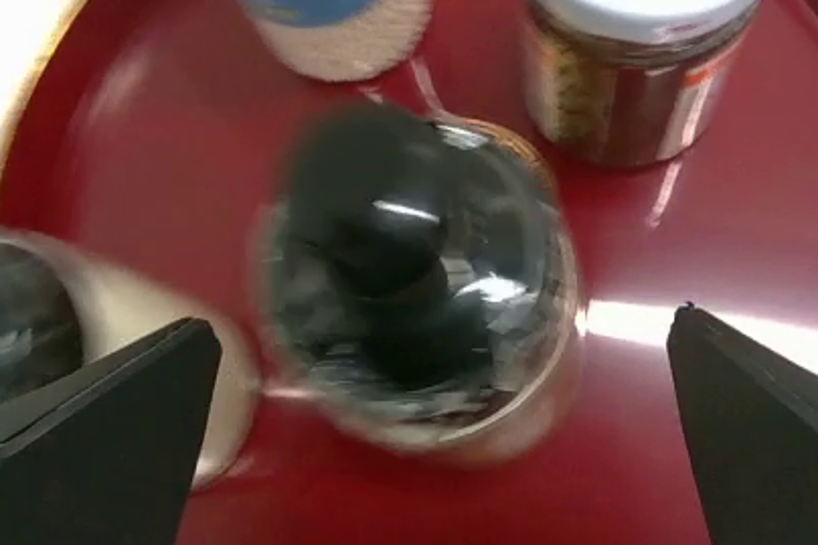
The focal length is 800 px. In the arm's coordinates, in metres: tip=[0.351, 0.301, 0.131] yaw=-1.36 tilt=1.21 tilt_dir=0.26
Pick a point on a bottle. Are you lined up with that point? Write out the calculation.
Bottle: pixel (426, 298)
Going straight down, the gripper lands at: (440, 333)
Error right in the picture ≈ 0.000 m
Error up in the picture ≈ 0.003 m
Picture right, in the arm's axes = (cos(yaw), sin(yaw)) = (cos(-1.36), sin(-1.36)) = (0.209, -0.978)
Picture up, in the arm's axes = (-sin(yaw), cos(yaw)) = (0.978, 0.209)
Move = error right · picture right + error up · picture up = 0.000 · (0.209, -0.978) + 0.003 · (0.978, 0.209) = (0.003, 0.001) m
Target = tip + move = (0.351, 0.301) + (0.003, 0.001) = (0.354, 0.302) m
Length of the move = √(0.003² + 0.001²) = 0.003 m
Lined up (within 0.02 m)? 0.003 < 0.02, so yes
